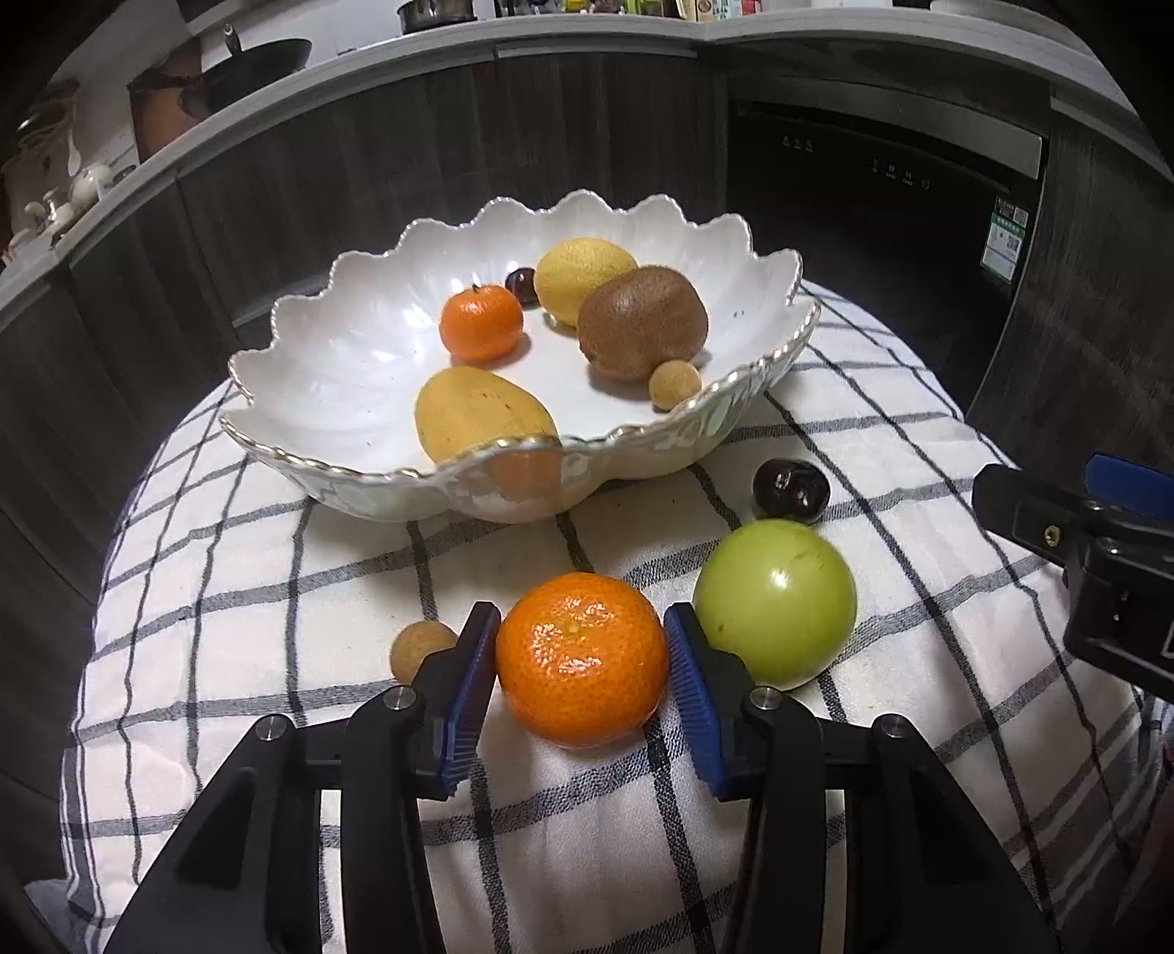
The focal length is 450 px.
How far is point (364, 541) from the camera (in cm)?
17.6
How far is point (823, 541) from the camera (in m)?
0.107
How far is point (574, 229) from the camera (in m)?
0.287
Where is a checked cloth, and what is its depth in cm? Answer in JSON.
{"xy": [246, 601], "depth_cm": 15.7}
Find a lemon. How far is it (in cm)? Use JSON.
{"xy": [577, 266], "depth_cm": 22.0}
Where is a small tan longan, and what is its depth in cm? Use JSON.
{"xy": [674, 382], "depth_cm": 18.7}
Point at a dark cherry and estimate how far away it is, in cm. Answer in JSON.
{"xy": [789, 488], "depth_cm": 15.2}
